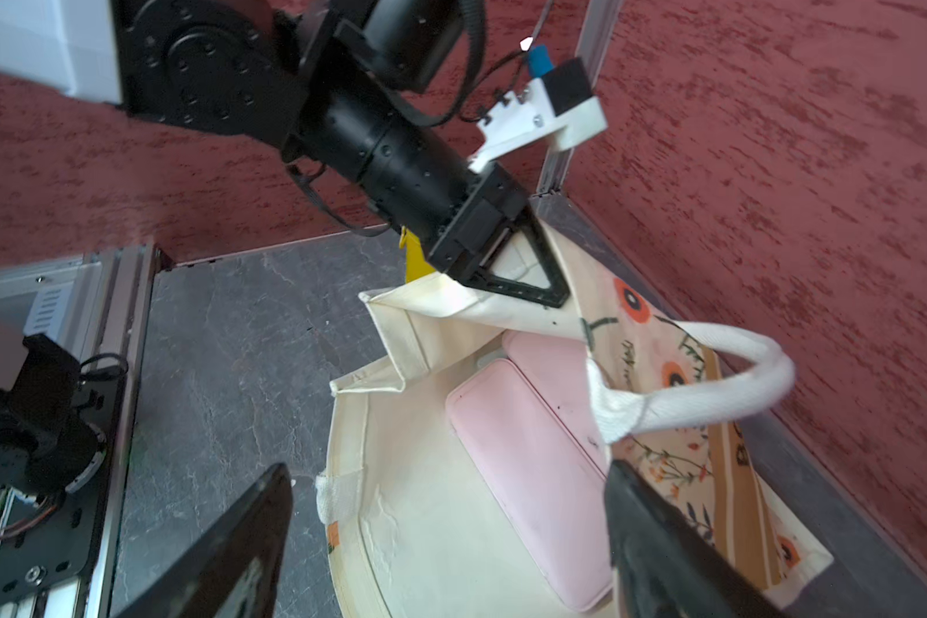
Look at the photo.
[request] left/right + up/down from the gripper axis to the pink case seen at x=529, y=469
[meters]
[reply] right 0.083, down 0.240
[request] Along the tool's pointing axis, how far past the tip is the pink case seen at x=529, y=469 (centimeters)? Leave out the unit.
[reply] 19.1
